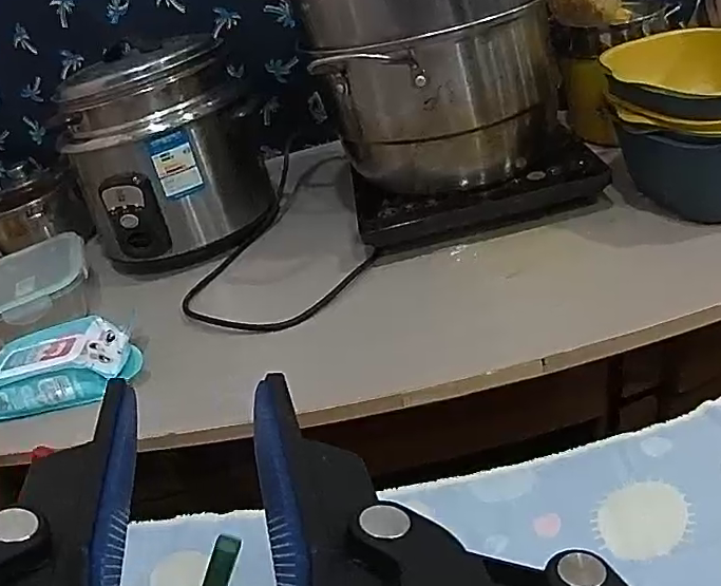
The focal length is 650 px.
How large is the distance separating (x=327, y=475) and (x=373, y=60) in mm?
572

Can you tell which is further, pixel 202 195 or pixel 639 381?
pixel 202 195

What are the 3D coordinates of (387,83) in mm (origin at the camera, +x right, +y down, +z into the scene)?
(32, -200, 616)

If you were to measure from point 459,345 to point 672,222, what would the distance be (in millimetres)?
276

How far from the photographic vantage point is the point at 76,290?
2.299ft

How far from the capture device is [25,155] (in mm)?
1033

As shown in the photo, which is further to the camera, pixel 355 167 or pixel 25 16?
pixel 25 16

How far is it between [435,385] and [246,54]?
66.5cm

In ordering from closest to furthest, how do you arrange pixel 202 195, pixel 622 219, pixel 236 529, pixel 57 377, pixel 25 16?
1. pixel 236 529
2. pixel 57 377
3. pixel 622 219
4. pixel 202 195
5. pixel 25 16

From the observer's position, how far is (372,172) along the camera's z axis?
0.718m

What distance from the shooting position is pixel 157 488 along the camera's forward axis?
21.97 inches

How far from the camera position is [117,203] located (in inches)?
28.92

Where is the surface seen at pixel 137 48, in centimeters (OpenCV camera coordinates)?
(-28.7, -32.7, 79.0)

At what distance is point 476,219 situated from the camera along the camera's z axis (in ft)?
2.218

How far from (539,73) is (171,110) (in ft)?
1.377

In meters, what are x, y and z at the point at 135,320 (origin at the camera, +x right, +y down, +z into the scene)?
(-0.252, 0.033, 0.708)

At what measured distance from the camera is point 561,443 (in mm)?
699

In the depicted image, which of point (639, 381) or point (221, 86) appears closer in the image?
point (639, 381)

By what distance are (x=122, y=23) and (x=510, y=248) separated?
0.680 m

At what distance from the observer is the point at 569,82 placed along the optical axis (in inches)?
31.42

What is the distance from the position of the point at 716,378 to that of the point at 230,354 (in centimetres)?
54.6

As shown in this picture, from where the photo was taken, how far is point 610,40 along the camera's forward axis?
29.16 inches

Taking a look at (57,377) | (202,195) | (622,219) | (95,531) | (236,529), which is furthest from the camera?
(202,195)
